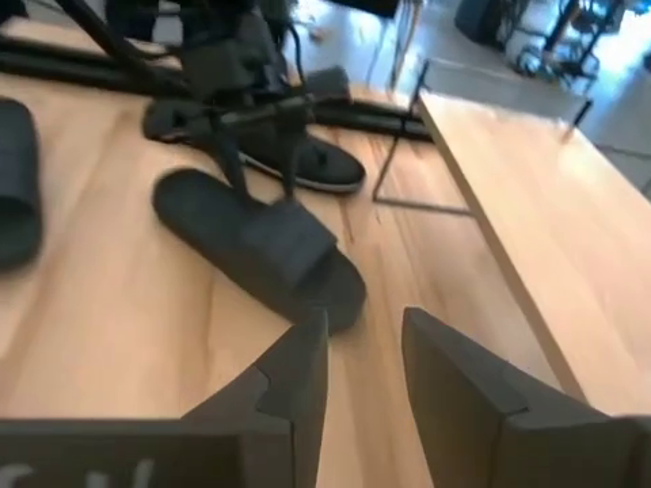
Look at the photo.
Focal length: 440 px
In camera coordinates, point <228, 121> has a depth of 375 mm.
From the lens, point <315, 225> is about 401 mm away.
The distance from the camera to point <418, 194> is 596 mm.
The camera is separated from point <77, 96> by 570 mm.
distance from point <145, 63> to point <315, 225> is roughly 387 mm
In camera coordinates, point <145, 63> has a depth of 602 mm.
